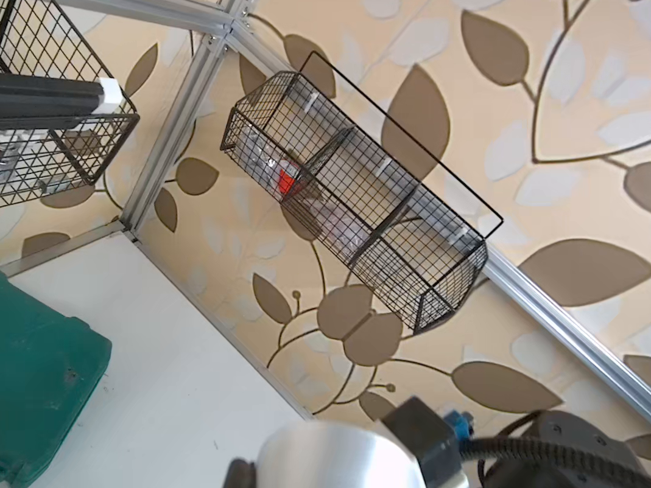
> distance from camera to the point at x=167, y=171?
767 mm
> Tell me if the point at x=112, y=260 is farther away than the point at x=32, y=364.
yes
> How far into the scene is the point at x=83, y=101, counting from the camera?
241 mm
> Any idea how far the point at x=245, y=164 is from the point at x=167, y=171?
298 mm
> What is the distance between the camera and the point at x=407, y=122?
627 mm
> depth of the point at x=600, y=311
635 mm
> Estimate how far from the lens the point at x=245, y=164 is.
550 mm
